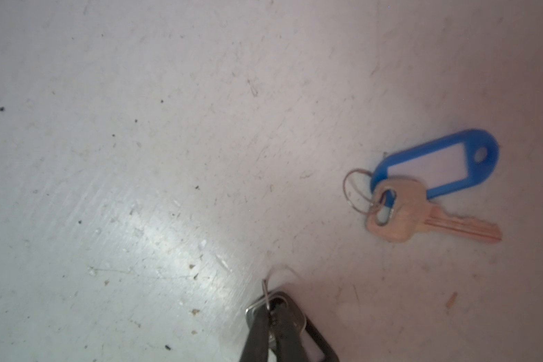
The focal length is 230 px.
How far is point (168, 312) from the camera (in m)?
0.112
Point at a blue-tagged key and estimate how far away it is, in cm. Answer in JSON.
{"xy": [455, 161], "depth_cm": 9.4}
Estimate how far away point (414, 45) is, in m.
0.095
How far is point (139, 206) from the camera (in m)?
0.111
